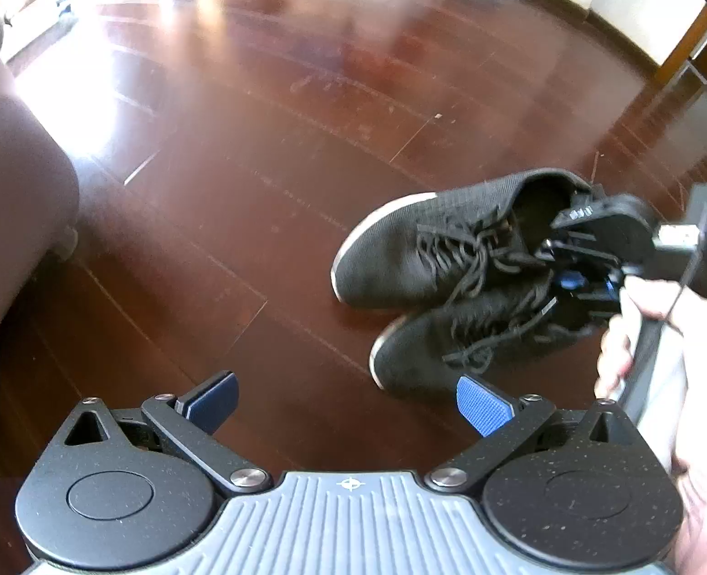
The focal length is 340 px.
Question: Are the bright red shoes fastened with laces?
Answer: The shoes do have laces, but they are black or dark grey, not bright red.

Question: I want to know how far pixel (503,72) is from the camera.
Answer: Estimated at 51.3 cm.

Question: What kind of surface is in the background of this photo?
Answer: A shiny, dark brown wood floor

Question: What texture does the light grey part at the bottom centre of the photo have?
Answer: It has raised parallel ridges running along it.

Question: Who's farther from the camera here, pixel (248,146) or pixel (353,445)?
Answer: Pixel (248,146) sits farther back.

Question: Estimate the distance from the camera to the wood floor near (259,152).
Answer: It's roughly 39.2 cm from the lens.

